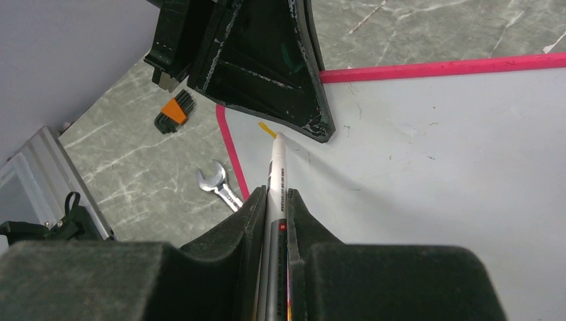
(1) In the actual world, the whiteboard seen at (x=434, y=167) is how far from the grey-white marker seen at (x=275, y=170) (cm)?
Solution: ~10.8 centimetres
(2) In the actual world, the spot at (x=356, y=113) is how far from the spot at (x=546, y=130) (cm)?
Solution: ~10.2 centimetres
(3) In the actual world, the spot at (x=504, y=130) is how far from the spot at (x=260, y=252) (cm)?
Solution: ~15.3 centimetres
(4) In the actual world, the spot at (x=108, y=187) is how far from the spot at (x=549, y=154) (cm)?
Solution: ~54.7 centimetres
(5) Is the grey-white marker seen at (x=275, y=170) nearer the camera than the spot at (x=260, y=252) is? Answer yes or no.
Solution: No
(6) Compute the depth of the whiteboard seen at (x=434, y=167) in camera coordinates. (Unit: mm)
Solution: I'd estimate 186 millimetres.
